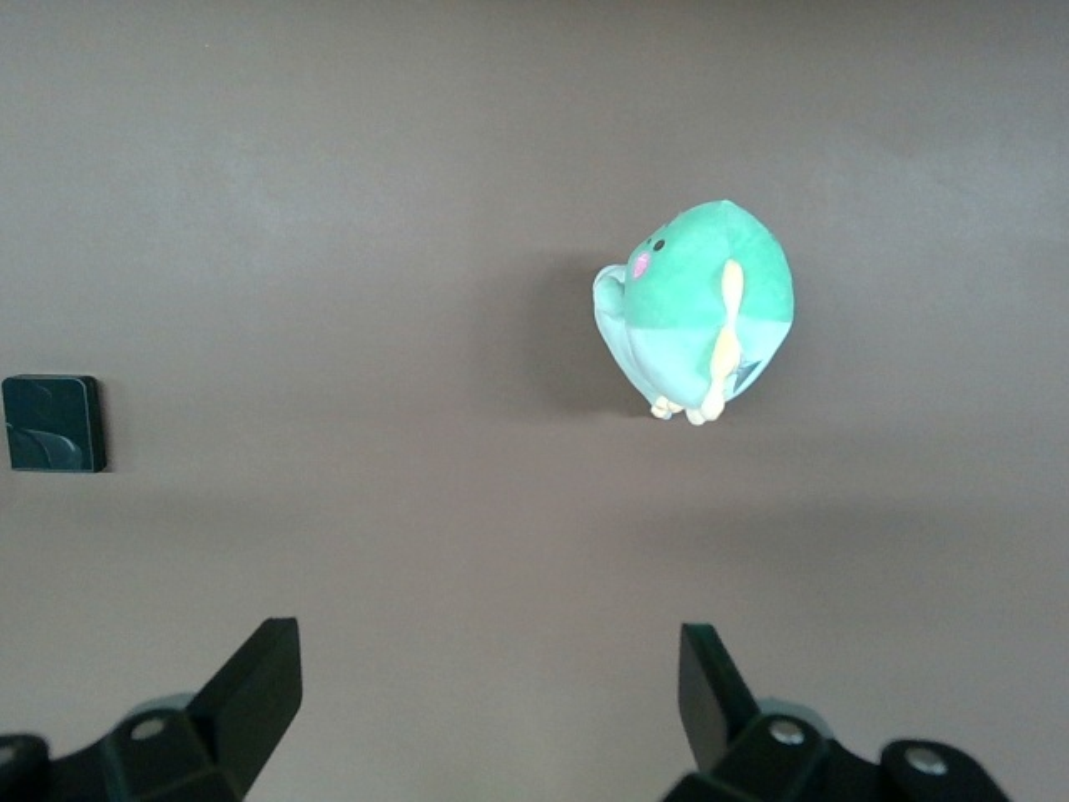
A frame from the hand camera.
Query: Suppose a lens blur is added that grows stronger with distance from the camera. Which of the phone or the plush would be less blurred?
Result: the plush
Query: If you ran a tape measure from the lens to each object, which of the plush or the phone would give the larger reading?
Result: the phone
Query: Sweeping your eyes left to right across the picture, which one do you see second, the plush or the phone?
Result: the plush
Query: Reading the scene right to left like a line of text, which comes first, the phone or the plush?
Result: the plush
